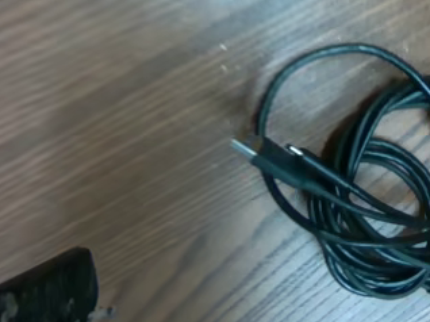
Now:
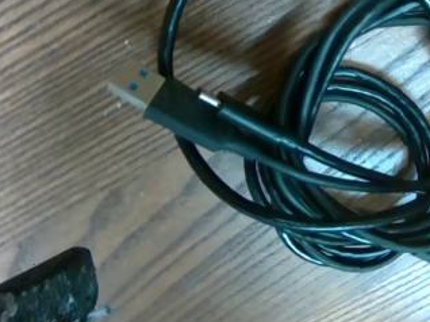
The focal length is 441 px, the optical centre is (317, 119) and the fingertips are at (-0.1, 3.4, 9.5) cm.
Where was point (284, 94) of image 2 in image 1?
[336, 153]
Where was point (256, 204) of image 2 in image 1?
[319, 227]
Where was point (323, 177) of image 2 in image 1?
[366, 210]
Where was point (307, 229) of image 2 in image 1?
[355, 245]
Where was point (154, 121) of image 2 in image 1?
[256, 167]
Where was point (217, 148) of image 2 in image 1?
[297, 185]
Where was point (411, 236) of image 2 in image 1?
out of view
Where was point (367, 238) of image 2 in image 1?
[398, 257]
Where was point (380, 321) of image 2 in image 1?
out of view
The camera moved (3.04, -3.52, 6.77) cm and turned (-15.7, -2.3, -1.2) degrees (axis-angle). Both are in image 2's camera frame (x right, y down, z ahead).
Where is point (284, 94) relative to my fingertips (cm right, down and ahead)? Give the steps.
In image 1: (336, 153)
Lens distortion: small
With the camera's turn undone = (336, 153) rotated by (15.7, 2.3, 1.2) degrees = (355, 31)
Parallax in x = 355 − 284 = 71 px
Pixels from centre = 355 − 317 = 38 px
Depth = (focal length × move right − pixels from centre × move ahead) ÷ parallax = (441 × 3.04 − 38 × 6.77) ÷ 71 = (1340.64 − 257.26) ÷ 71 = 1083.38 ÷ 71 = 15.3 cm
Right of the camera = (x − centre x) × depth ÷ focal length = (284 − 317) × 15.3 ÷ 441 = -1.1 cm
Down from the camera = (y − centre y) × depth ÷ focal length = (94 − 119) × 15.3 ÷ 441 = -0.9 cm
From the fingertips = (right, down, depth) − fingertips = (-1.1, -0.9, 15.3) − (-0.1, 3.4, 9.5) = (-1.0, -4.3, 5.8) cm
Is that point where the fingertips would close? no
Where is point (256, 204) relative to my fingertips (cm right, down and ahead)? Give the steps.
In image 1: (319, 227)
Lens distortion: small
With the camera's turn undone = (319, 227) rotated by (15.7, 2.3, 1.2) degrees = (336, 104)
Parallax in y = 104 − 204 = -100 px
Pixels from centre = 104 − 119 = -15 px
Depth = (focal length × move down − pixels from centre × move ahead) ÷ parallax = (441 × (-3.52) − (-15) × 6.77) ÷ (-100) = (-1552.32 − (-101.55)) ÷ (-100) = -1450.77 ÷ (-100) = 14.5 cm
Right of the camera = (x − centre x) × depth ÷ focal length = (256 − 317) × 14.5 ÷ 441 = -2.0 cm
Down from the camera = (y − centre y) × depth ÷ focal length = (204 − 119) × 14.5 ÷ 441 = 2.8 cm
From the fingertips = (right, down, depth) − fingertips = (-2.0, 2.8, 14.5) − (-0.1, 3.4, 9.5) = (-1.9, -0.6, 5.0) cm
Is that point where the fingertips would close? no
